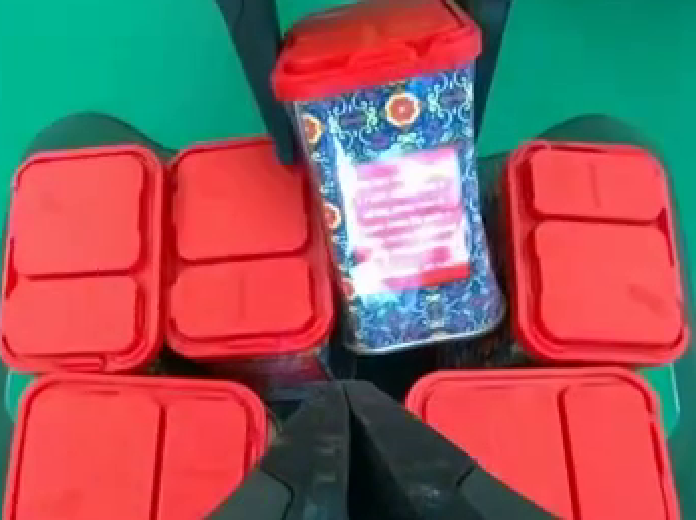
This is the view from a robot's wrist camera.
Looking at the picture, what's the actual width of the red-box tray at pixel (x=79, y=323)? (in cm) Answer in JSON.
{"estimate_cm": 4.6}
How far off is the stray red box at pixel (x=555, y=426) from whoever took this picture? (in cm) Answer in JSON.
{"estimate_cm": 16.8}
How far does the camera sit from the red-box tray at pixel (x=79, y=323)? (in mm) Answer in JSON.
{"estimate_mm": 179}
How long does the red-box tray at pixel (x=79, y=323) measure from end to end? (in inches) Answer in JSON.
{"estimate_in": 2.5}
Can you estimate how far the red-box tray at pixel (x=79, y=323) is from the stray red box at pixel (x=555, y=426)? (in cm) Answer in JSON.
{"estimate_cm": 12.9}
